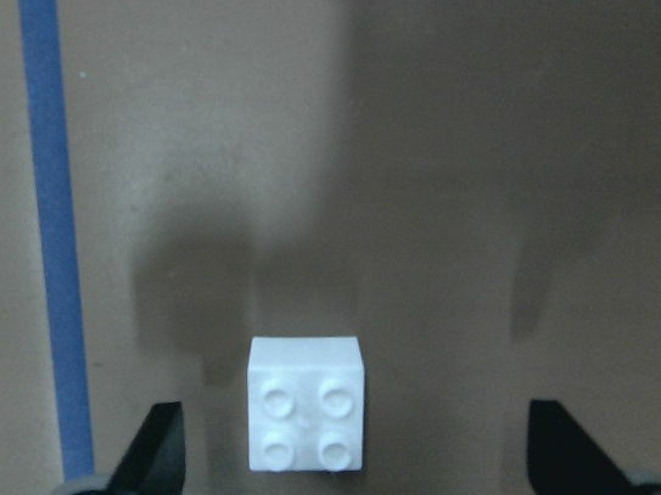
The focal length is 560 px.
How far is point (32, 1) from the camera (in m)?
0.160
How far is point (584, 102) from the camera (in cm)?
16.8
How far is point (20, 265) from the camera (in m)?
0.174
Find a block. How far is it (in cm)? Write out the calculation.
Location: (306, 420)
Edge pixels: (306, 337), (306, 471)
Span in pixels = 471 − 337 = 134 px
True span ≈ 3.8 cm
Depth = focal length × true span ÷ span in pixels = 560 × 3.8 ÷ 134 = 15.9 cm
